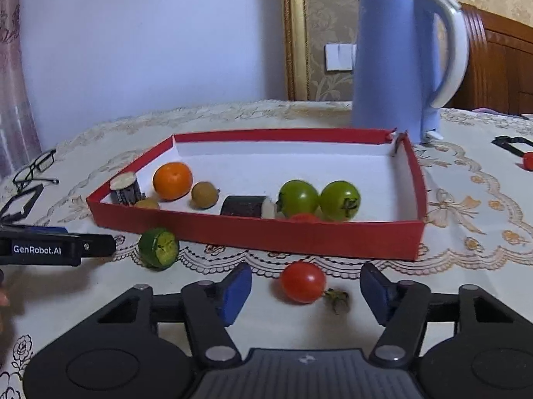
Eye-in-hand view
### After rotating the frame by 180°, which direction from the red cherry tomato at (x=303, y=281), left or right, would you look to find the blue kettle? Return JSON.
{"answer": "left"}

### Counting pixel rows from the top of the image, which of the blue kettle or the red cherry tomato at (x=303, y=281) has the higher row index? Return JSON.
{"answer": "the red cherry tomato"}

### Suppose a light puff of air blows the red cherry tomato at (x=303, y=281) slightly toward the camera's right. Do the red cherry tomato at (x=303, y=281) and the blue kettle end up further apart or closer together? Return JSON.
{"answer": "closer together"}

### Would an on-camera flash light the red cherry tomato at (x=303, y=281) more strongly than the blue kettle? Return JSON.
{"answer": "yes"}

